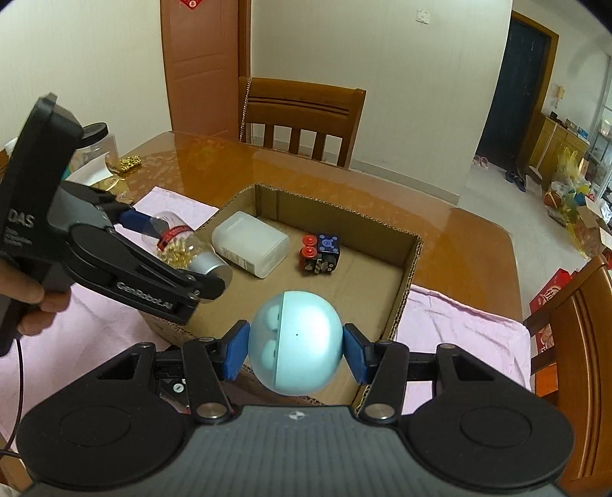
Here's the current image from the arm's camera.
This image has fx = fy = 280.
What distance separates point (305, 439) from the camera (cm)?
4.9 cm
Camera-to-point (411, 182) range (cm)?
195.7 cm
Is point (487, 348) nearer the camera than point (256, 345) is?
no
